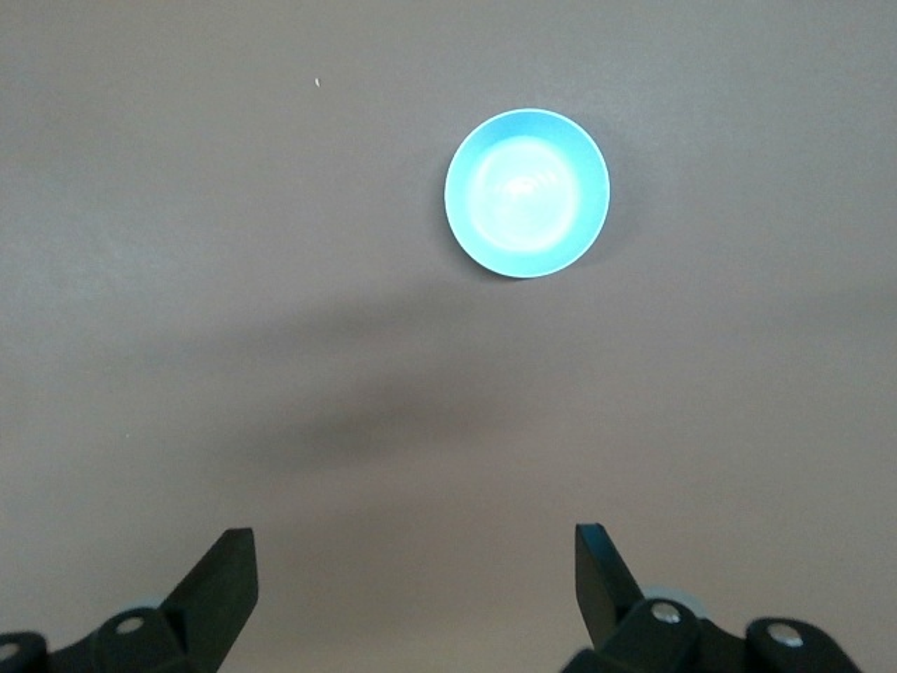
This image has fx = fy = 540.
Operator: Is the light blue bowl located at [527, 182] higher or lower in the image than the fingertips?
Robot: higher
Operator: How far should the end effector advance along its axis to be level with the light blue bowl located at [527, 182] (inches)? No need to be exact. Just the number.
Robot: 11
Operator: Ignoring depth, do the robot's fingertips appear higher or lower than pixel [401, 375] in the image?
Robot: lower
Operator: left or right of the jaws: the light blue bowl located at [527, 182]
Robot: right
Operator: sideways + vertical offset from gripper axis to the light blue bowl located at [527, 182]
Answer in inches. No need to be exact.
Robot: 3 to the right and 6 up
